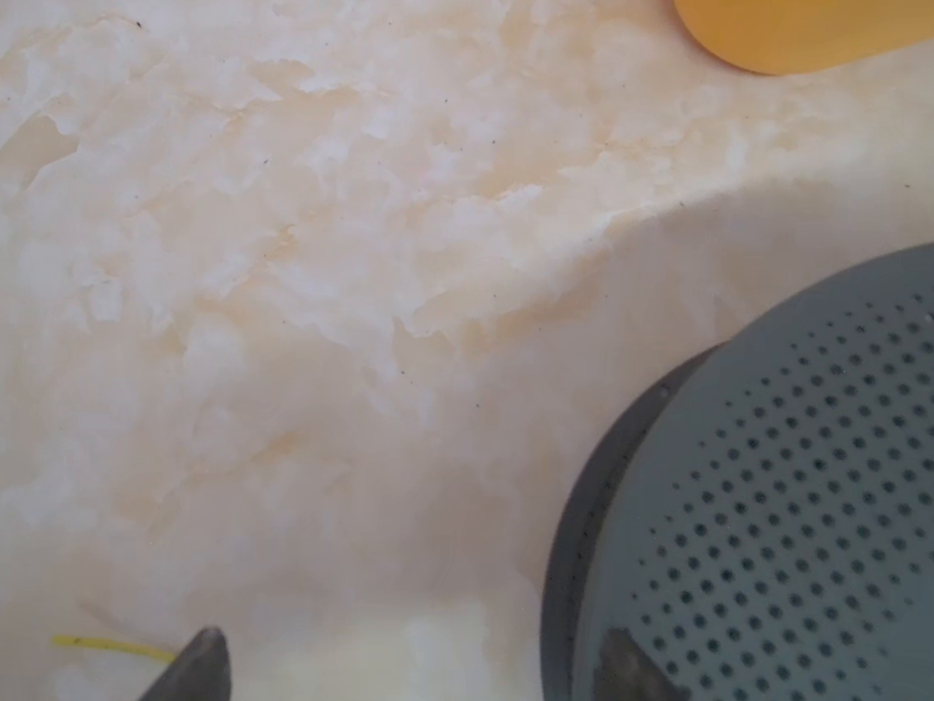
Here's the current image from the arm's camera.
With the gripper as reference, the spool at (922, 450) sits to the right.
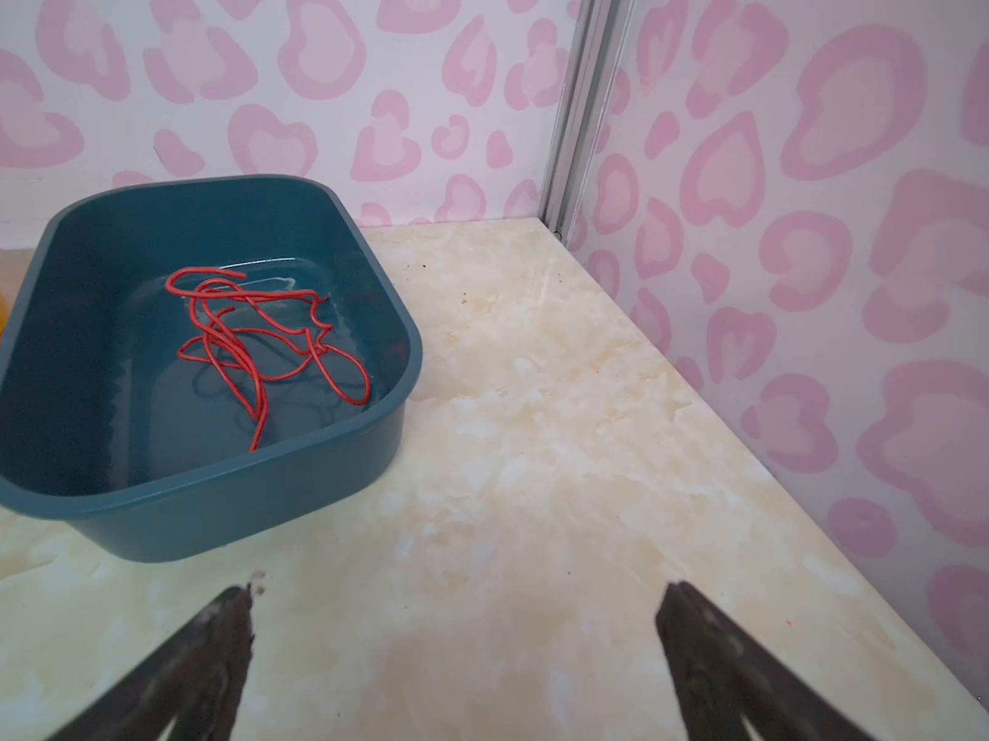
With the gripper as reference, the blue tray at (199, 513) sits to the left.
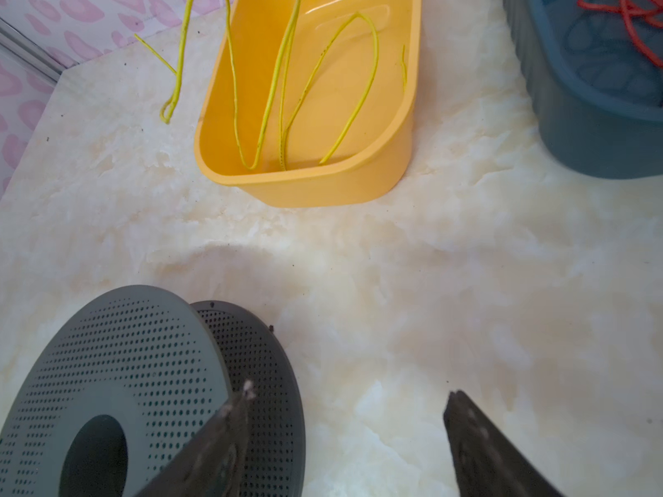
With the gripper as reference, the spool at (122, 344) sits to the left.
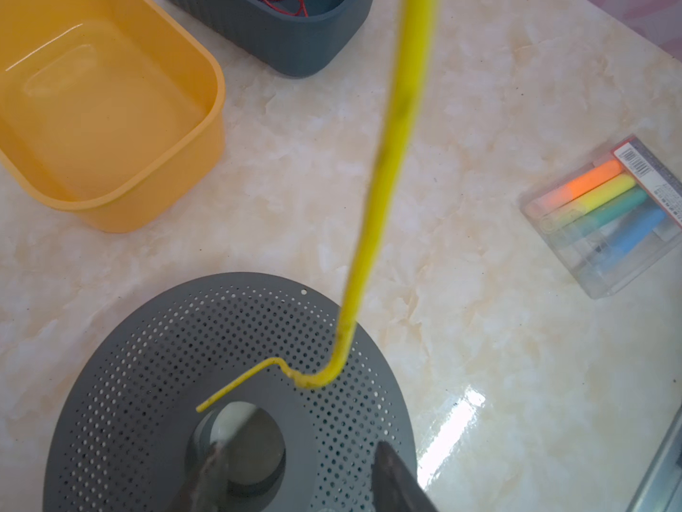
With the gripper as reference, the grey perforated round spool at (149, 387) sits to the left.
